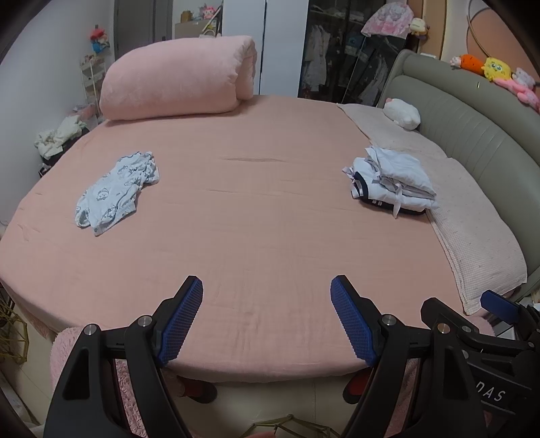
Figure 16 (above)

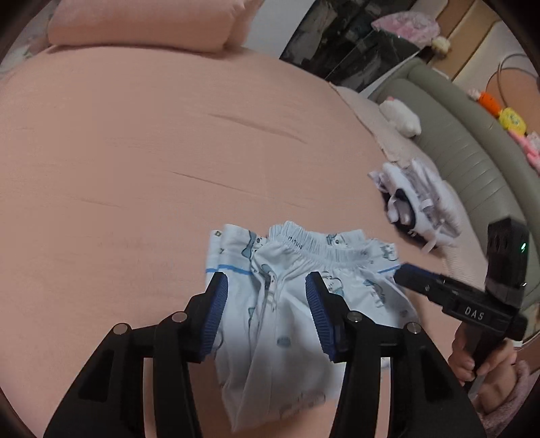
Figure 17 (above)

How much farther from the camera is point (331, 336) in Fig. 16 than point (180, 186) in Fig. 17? 2.9 in
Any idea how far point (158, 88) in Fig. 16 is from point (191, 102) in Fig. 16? 7.1 in
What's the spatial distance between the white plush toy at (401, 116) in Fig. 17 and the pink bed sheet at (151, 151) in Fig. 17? 44.2 in
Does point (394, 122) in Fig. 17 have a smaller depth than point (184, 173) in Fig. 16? nope
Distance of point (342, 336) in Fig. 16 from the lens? 10.3 in
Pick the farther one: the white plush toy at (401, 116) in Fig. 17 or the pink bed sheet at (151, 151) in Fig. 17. the white plush toy
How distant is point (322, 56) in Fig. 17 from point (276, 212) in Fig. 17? 79.6 in
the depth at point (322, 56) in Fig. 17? 55.8 in
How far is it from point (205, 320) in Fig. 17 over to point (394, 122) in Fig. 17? 46.8 in
